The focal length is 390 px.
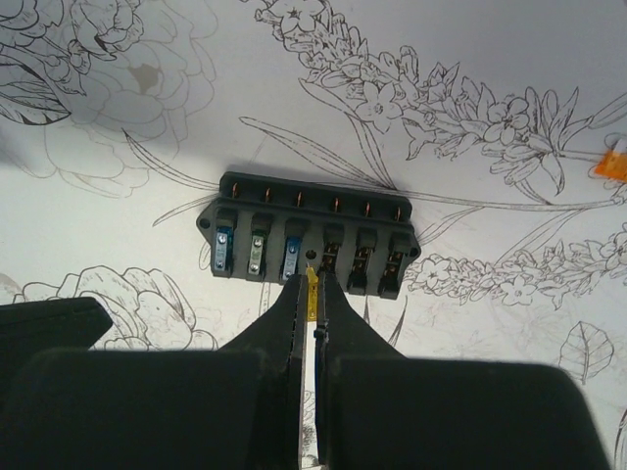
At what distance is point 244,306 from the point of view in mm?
219

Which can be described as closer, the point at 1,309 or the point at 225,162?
the point at 1,309

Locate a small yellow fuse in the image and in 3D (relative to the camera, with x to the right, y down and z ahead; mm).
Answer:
[313,291], at (-1, 17, 122)

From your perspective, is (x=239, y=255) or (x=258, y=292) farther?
(x=258, y=292)

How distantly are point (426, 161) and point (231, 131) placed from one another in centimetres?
9.5

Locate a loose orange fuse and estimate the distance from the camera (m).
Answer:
(612, 164), 0.187 m

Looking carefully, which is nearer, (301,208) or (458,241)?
(301,208)

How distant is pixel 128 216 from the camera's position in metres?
0.20

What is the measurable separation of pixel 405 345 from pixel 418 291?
3.8 centimetres

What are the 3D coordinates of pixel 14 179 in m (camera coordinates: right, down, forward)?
(-0.151, -0.029, 0.189)

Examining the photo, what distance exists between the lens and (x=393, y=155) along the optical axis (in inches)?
7.36

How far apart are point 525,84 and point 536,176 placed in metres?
0.04

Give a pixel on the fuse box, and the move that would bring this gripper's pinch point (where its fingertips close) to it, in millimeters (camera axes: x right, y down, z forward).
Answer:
(309,245), offset (2, -14, 25)

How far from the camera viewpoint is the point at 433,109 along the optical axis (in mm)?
179

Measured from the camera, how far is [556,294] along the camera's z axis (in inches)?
8.60

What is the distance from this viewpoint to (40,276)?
0.21 metres

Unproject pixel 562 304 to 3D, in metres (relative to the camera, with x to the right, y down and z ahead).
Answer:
(0.143, 0.039, 0.221)

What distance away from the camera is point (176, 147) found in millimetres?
184

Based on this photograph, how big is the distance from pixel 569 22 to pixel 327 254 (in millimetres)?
146

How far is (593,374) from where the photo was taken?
0.24m
